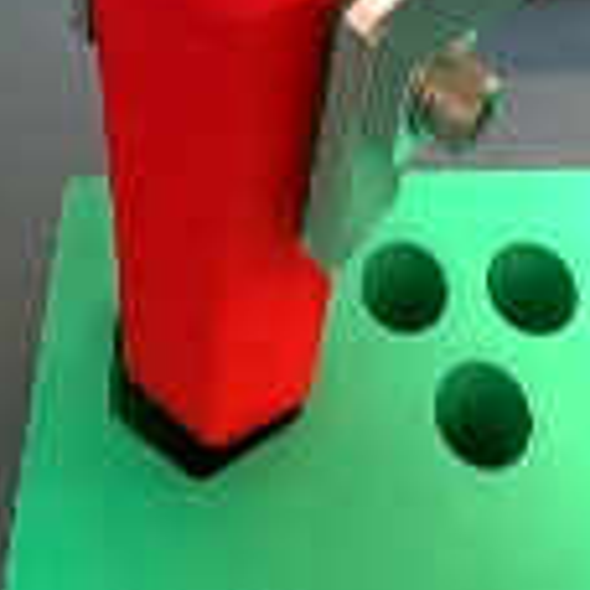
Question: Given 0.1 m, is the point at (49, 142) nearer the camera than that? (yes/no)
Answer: No.

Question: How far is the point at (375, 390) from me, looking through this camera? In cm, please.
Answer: About 20.1 cm.

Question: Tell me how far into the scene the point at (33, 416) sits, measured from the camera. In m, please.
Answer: About 0.196 m.

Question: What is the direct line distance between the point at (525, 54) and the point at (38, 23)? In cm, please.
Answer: About 19.5 cm.

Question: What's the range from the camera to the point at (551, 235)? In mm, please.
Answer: About 222 mm.

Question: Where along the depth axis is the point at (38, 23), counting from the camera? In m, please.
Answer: About 0.329 m.

